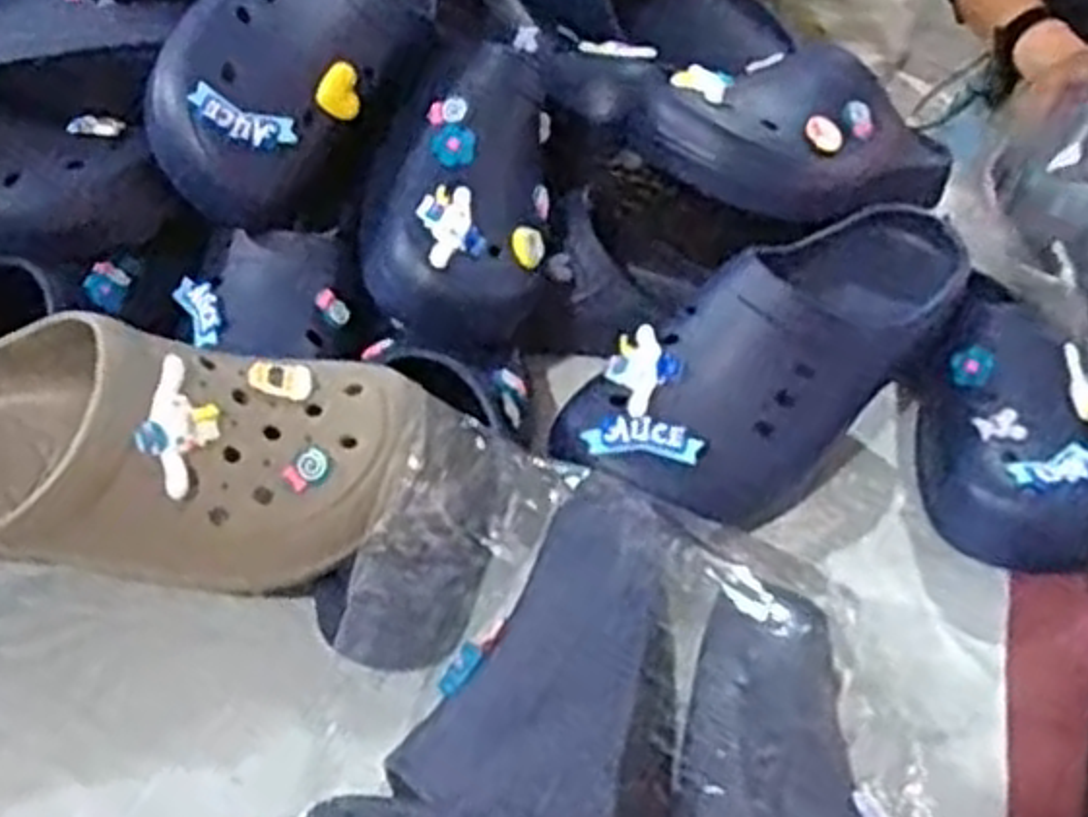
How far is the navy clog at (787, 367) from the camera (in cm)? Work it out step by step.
Edges: (917, 208), (646, 492)
Actual span ≈ 23.2 cm
Span in the image = sqrt((917 - 646)^2 + (492 - 208)^2) = 393 px
Focal length ≈ 1250 px
Distance from the camera = focal length * actual span / span in the image = 1250 * 23.2 / 393 = 73.8 cm
